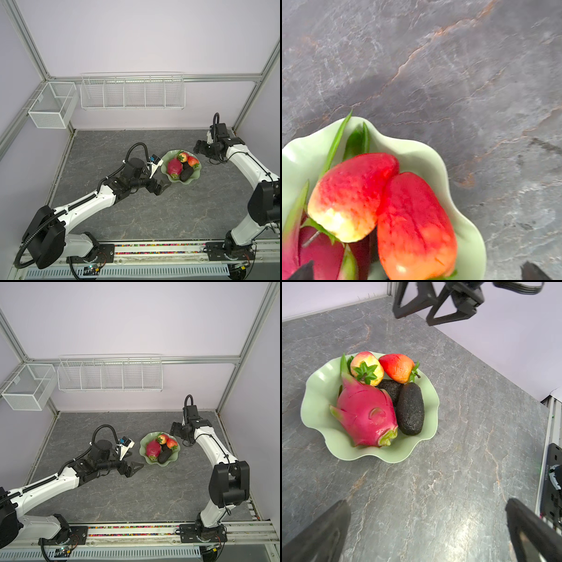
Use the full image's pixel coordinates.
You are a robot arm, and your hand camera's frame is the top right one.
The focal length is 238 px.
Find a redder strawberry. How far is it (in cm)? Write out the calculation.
Position in the image: (414, 228)
Edges: (378, 239), (448, 216)
Size in pixels = √((448 − 378)² + (239 − 216)²) = 74 px
Physical size ≈ 5.1 cm
Depth = focal length × physical size / size in pixels = 238 × 5.1 / 74 = 16.4 cm
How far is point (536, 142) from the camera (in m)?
0.224
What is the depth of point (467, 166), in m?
0.241
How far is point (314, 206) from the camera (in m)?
0.172
